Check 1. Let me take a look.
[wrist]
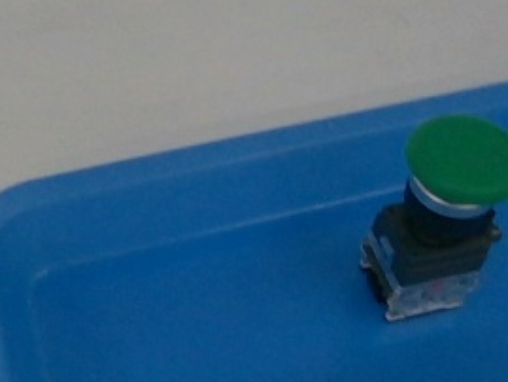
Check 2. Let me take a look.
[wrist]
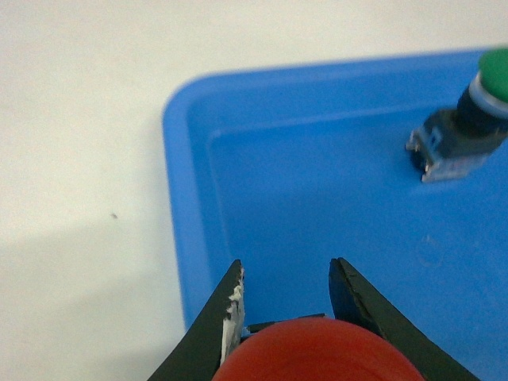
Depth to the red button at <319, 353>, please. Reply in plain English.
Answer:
It's roughly 0.060 meters from the lens.
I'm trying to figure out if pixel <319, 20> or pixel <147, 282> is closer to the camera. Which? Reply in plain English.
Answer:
The nearer one is pixel <147, 282>.
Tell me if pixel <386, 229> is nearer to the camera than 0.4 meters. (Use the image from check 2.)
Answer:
Yes.
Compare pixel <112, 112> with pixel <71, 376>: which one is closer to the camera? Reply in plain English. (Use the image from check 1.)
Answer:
Pixel <71, 376> is in front.
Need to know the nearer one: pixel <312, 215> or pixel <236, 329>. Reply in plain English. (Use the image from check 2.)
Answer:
The closer one is pixel <236, 329>.
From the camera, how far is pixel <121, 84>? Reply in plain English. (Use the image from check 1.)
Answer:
0.383 meters, roughly.
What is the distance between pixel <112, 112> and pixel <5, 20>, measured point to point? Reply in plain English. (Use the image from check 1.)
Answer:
About 0.098 meters, straight-line.
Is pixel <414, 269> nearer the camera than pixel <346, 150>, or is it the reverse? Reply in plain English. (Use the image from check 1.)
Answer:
Pixel <414, 269>, it seems.
